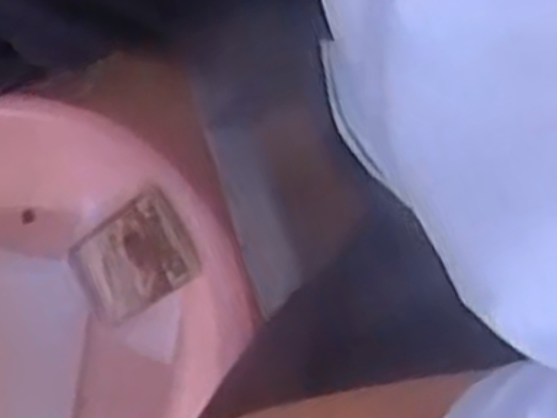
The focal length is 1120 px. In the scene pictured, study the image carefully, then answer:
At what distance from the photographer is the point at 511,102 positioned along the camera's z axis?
248 mm

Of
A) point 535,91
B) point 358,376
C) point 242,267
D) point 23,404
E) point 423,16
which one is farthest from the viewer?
point 23,404

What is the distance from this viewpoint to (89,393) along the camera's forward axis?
89.7 centimetres

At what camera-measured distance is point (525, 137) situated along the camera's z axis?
250 millimetres

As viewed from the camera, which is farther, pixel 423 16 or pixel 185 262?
pixel 185 262

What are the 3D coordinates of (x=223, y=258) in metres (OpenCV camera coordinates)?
(-0.039, 0.035, 0.796)

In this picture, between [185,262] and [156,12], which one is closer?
[156,12]

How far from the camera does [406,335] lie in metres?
0.528

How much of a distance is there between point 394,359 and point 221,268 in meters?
0.289

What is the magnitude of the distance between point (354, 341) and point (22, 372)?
433 millimetres

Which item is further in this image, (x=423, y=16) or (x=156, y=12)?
(x=156, y=12)

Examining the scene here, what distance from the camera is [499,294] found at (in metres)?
0.301

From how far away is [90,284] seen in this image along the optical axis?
889 mm

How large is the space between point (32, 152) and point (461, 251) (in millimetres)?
587

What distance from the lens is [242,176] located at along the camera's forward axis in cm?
75.7

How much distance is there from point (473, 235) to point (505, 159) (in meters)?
0.041

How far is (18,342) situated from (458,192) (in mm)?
656

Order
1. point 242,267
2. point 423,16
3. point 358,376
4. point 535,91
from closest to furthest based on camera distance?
point 535,91 < point 423,16 < point 358,376 < point 242,267

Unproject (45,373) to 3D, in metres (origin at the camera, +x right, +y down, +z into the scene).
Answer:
(-0.185, 0.130, 0.892)

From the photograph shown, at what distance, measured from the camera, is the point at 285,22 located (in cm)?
57.8

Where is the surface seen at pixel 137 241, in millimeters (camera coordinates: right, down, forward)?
(-103, 23, 818)

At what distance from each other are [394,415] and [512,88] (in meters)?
0.163

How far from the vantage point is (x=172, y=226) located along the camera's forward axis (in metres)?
0.803
